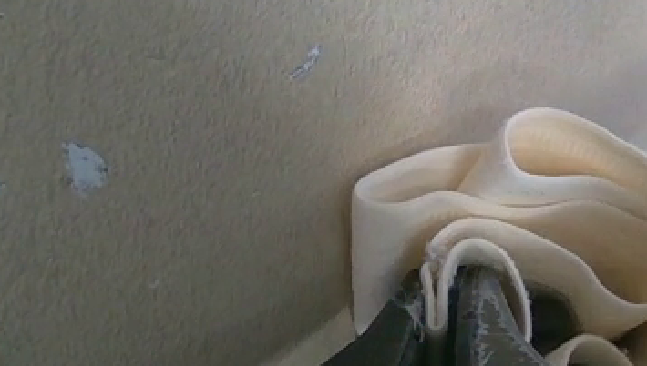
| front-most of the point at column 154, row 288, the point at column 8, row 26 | the point at column 8, row 26 |
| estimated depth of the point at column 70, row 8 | 0.106 meters |
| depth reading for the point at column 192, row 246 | 0.130 meters |
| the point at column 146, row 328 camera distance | 0.130 meters |
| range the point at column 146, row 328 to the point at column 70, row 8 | 0.051 meters |
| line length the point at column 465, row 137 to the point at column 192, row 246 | 0.060 meters |
